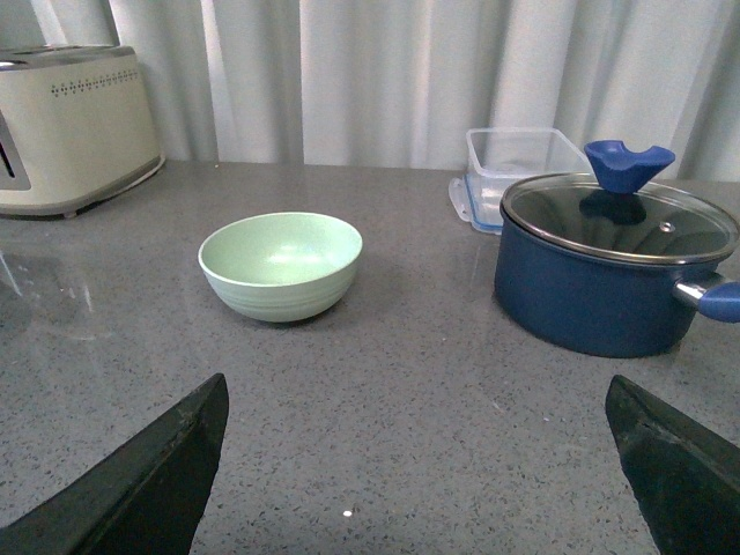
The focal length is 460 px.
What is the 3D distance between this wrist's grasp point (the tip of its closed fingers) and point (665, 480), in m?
0.050

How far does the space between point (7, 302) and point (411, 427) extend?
1.253 ft

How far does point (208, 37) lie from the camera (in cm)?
67.2

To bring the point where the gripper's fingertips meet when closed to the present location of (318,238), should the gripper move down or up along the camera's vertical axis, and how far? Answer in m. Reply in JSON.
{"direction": "up", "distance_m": 0.064}

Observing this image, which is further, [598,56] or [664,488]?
[598,56]

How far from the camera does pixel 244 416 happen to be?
0.967 ft

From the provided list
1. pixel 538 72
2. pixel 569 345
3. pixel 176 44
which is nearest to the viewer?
pixel 569 345

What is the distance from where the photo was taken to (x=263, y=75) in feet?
2.306

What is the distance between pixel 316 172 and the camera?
72.6 centimetres

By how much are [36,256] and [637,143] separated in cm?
81.1

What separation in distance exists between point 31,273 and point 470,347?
0.433m

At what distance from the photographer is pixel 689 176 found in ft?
2.451

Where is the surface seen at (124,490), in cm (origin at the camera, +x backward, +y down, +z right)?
(-6.6, 3.0, -3.5)

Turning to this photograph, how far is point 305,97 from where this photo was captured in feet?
2.327

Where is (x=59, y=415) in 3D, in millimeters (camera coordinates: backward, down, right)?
(-295, 86, -201)

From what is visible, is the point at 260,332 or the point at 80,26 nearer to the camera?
the point at 260,332

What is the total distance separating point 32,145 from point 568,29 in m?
0.684

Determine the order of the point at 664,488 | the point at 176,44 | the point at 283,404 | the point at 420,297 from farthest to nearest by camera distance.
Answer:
the point at 176,44 > the point at 420,297 > the point at 283,404 > the point at 664,488

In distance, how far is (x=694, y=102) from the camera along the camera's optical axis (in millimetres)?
656

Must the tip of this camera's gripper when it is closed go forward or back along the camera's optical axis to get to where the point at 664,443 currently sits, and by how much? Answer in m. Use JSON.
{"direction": "back", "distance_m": 0.019}

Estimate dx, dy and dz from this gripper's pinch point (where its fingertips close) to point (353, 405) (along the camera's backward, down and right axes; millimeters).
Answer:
(-203, 58, -19)

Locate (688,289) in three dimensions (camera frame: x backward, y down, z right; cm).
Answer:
(-30.0, 0.4, 20.9)

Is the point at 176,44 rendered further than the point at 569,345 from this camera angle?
Yes

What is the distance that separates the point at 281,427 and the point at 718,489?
249 mm

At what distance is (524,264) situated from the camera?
1.148ft

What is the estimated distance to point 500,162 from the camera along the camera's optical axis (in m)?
0.716

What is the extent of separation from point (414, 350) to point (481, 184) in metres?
0.251
